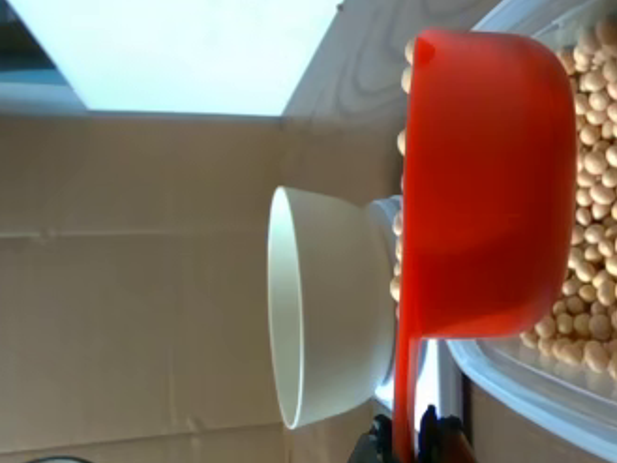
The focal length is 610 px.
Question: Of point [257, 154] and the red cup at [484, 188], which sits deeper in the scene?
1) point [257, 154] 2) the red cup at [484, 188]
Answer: 1) point [257, 154]

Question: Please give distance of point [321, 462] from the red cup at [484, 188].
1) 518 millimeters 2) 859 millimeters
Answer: 2) 859 millimeters

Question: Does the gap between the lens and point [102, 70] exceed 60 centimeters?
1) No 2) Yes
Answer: 2) Yes

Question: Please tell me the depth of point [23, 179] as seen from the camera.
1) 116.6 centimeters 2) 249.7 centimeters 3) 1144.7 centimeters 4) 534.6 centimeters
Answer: 1) 116.6 centimeters

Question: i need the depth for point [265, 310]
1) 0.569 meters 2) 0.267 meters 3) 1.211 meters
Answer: 3) 1.211 meters

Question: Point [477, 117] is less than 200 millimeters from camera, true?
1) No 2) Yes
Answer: 2) Yes

